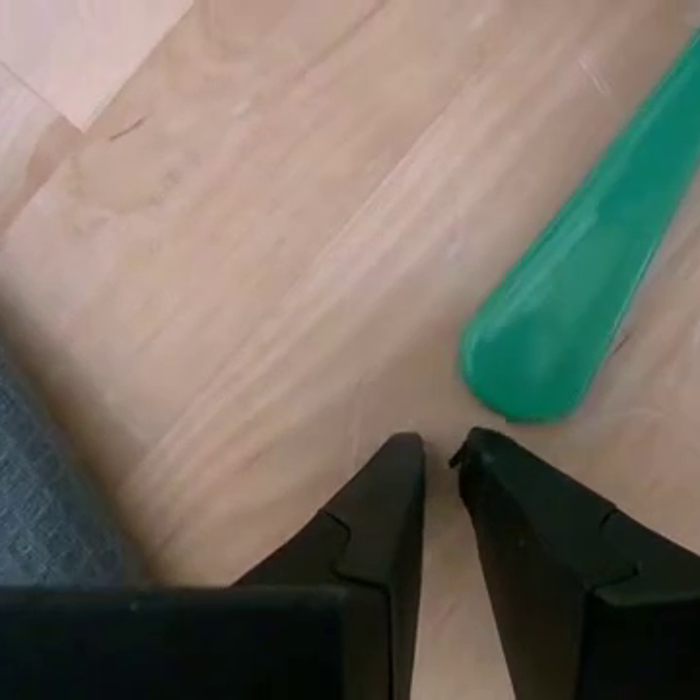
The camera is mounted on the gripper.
### Robot, how far are your fingertips from the teal handle?
2.7 cm

